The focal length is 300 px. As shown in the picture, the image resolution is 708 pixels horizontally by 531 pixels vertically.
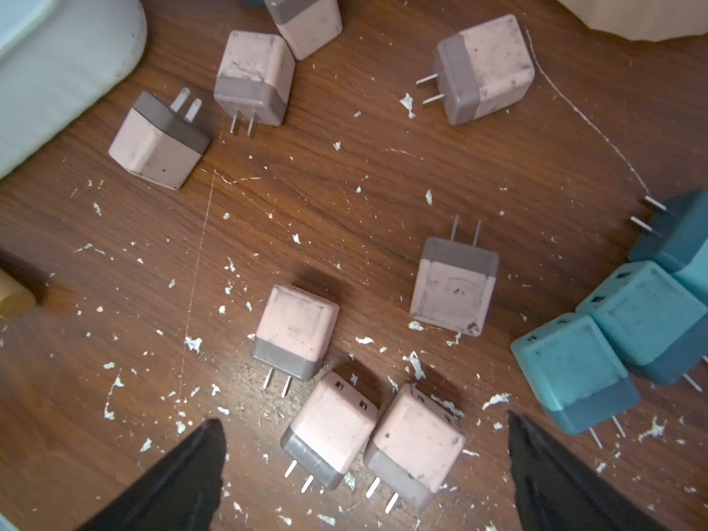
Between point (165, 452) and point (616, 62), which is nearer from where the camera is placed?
point (616, 62)

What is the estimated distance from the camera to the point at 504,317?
18.3 centimetres

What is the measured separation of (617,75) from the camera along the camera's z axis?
0.183m

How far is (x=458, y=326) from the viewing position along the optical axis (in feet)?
0.531

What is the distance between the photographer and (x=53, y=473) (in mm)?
225

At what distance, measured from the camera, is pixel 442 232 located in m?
0.192

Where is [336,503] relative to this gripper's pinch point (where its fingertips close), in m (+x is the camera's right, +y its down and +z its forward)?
(-0.012, 0.092, 0.096)

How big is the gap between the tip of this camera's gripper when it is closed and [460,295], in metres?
0.095

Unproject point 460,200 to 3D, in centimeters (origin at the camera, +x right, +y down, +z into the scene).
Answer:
(6.8, -3.9, 19.2)

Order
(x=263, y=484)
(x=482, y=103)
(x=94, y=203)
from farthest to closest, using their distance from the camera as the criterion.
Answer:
(x=94, y=203)
(x=263, y=484)
(x=482, y=103)

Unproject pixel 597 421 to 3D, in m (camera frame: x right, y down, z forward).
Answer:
(0.122, 0.073, 0.149)

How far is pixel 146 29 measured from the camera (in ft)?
0.754

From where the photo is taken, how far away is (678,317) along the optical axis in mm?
146

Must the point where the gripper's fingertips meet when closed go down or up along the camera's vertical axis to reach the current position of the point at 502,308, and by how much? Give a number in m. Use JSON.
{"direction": "up", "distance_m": 0.026}

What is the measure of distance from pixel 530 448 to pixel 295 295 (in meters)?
0.130

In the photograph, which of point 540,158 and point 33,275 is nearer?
point 540,158

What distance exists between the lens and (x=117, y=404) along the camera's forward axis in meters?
0.220

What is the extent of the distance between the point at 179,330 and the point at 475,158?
233 mm

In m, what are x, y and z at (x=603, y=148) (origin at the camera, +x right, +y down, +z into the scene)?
(0.151, -0.066, 0.181)

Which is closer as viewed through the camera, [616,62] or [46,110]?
[616,62]

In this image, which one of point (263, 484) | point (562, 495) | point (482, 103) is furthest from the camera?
point (263, 484)

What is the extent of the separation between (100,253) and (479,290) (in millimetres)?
275

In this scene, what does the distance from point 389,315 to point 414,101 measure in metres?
0.134

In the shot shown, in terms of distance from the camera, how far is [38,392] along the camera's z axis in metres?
0.231

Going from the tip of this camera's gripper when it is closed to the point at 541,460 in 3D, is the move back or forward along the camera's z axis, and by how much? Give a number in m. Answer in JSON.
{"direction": "back", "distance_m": 0.020}

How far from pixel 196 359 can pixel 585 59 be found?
31.6 cm

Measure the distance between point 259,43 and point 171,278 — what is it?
0.534 ft
